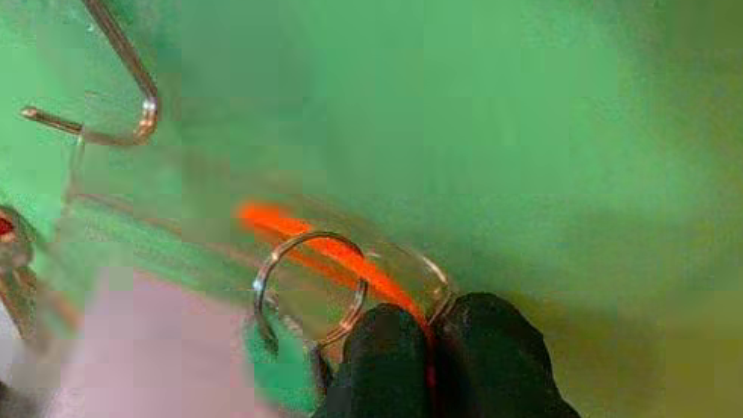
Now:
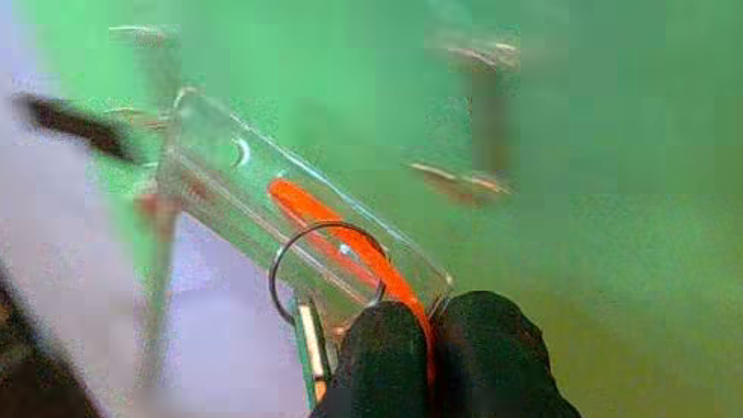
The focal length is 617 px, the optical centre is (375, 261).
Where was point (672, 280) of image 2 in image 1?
[370, 131]
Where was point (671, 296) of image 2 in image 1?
[380, 148]
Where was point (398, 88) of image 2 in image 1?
[43, 37]
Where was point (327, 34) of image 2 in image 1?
out of view
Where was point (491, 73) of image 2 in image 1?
out of view
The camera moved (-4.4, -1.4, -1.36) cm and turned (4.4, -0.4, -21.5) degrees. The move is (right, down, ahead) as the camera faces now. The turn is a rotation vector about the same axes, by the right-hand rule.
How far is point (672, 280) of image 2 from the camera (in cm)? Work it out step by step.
Same point in image 1: (370, 131)
Lens distortion: small
Without the rotation = (370, 131) rotated by (-4.4, 0.4, 21.5) degrees = (413, 187)
Parallax in x = 413 - 672 = -259 px
Pixels from centre = 413 - 375 = 38 px
Depth = (focal length * move right - pixels from centre * move ahead) / parallax = (617 * (-4.4) - 38 * (-1.36)) / (-259) = (-2714.8 - (-51.68)) / (-259) = -2663.12 / (-259) = 10.3 cm
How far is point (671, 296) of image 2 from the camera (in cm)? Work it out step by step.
Same point in image 1: (380, 148)
Lens distortion: small
Without the rotation = (380, 148) rotated by (-4.4, 0.4, 21.5) degrees = (416, 206)
Parallax in x = 416 - 671 = -255 px
Pixels from centre = 416 - 375 = 41 px
Depth = (focal length * move right - pixels from centre * move ahead) / parallax = (617 * (-4.4) - 41 * (-1.36)) / (-255) = (-2714.8 - (-55.76)) / (-255) = -2659.04 / (-255) = 10.4 cm
